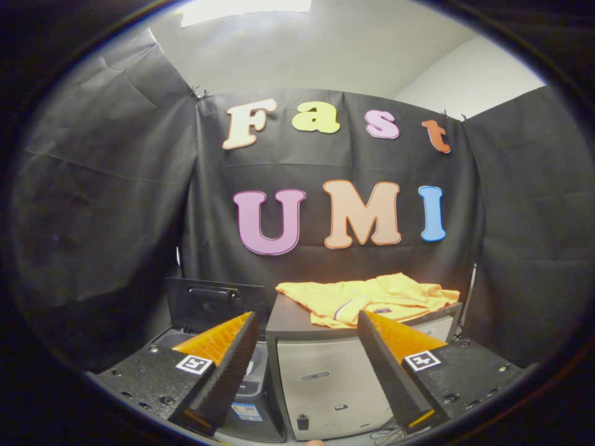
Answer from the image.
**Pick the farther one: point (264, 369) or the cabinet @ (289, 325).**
point (264, 369)

